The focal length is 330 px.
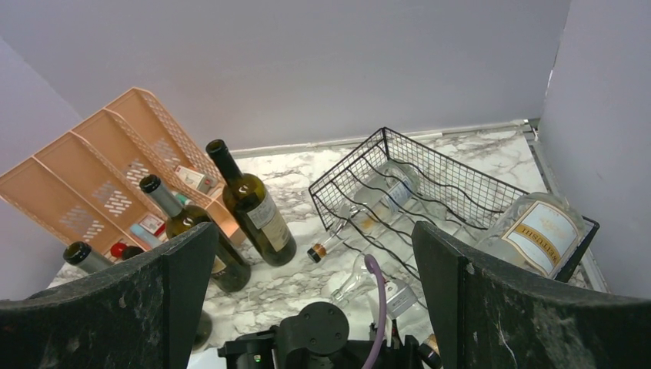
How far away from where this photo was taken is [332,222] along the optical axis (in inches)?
27.39

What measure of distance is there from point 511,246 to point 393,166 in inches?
11.99

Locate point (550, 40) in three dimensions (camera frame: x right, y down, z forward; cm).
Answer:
(43.9, -28.0, 64.2)

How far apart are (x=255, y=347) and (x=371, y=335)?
164 mm

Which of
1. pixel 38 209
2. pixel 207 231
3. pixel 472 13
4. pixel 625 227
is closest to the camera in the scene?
pixel 207 231

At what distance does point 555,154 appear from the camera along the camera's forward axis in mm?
697

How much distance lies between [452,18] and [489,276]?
0.68m

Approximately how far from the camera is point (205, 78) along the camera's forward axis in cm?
80.2

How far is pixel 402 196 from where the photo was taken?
0.62 meters

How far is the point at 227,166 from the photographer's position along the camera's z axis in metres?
0.50

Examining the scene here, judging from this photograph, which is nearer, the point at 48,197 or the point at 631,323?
the point at 631,323

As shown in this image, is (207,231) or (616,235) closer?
(207,231)

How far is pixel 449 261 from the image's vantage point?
0.11 meters

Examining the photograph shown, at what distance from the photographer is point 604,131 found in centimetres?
52.2

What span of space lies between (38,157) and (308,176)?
0.55 meters

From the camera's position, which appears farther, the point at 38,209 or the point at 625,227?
the point at 38,209

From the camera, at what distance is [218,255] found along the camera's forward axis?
56.9cm

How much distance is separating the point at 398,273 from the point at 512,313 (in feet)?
1.79

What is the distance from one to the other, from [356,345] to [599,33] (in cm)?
59.5

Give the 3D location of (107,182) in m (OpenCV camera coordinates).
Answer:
(-0.502, -0.005, 0.765)

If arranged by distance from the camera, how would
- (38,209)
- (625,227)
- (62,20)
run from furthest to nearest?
(62,20) → (38,209) → (625,227)

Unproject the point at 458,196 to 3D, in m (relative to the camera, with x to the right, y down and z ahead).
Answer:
(0.268, 0.023, 0.671)

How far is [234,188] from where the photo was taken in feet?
1.74
